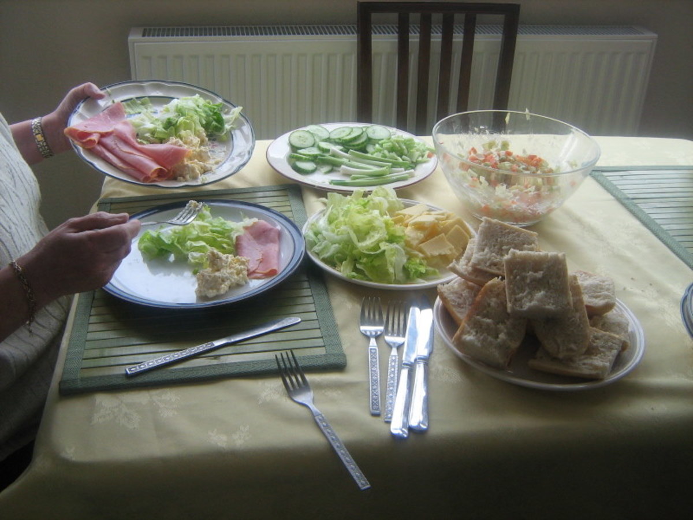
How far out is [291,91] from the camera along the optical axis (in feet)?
9.07

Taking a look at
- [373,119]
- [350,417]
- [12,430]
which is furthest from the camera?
[373,119]

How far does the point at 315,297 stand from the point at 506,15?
1572 mm

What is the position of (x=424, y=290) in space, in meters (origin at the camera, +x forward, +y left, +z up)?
(1.20, -0.14, -0.05)

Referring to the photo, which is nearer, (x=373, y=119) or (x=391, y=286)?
(x=391, y=286)

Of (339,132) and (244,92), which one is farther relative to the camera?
(244,92)

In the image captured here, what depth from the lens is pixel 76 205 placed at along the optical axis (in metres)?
2.93

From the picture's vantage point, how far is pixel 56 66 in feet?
8.68

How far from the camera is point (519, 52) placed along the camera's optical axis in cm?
278

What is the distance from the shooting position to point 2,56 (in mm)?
2592

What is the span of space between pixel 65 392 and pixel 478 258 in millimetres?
649

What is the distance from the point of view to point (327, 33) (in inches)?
104

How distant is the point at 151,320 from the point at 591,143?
1.06 m

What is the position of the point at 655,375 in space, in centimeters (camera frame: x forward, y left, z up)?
(101, -47, -18)

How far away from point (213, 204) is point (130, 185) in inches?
10.9

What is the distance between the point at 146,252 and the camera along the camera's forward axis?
1.26m

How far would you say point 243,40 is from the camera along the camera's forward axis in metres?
2.58

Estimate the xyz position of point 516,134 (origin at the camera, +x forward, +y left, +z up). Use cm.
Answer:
(170, -44, 32)

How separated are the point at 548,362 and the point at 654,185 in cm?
89

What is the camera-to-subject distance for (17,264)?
1046mm

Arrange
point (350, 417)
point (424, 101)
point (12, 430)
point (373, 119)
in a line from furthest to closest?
1. point (373, 119)
2. point (424, 101)
3. point (12, 430)
4. point (350, 417)

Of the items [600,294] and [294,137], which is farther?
[294,137]

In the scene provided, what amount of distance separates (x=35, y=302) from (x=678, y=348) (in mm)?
1037
